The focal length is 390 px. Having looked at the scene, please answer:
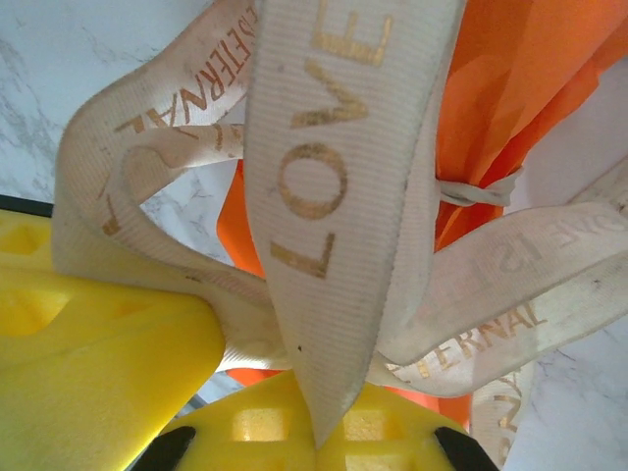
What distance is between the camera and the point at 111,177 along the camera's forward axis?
0.229 ft

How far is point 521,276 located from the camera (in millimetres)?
86

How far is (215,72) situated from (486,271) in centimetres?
7.8

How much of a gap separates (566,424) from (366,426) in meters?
0.148

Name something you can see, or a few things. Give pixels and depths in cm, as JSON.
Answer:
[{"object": "thin cream-white lettered ribbon", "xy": [324, 196], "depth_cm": 4.9}]

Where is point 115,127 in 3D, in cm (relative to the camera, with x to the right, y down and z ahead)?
(-3.6, -2.0, 7.0)

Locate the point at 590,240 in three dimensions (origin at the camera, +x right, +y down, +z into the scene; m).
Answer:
(0.063, 0.000, 0.087)

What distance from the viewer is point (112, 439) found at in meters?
0.061

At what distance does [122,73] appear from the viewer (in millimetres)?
247

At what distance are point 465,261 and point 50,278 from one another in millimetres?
85

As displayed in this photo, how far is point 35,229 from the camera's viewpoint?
81mm

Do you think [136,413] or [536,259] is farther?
[536,259]

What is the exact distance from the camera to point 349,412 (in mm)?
69

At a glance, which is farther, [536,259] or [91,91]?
[91,91]

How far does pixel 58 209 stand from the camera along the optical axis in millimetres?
67

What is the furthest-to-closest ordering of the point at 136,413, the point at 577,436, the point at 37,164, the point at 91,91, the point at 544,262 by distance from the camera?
the point at 37,164 → the point at 91,91 → the point at 577,436 → the point at 544,262 → the point at 136,413

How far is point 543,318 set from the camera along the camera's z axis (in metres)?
0.098

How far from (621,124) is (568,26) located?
7.6 cm
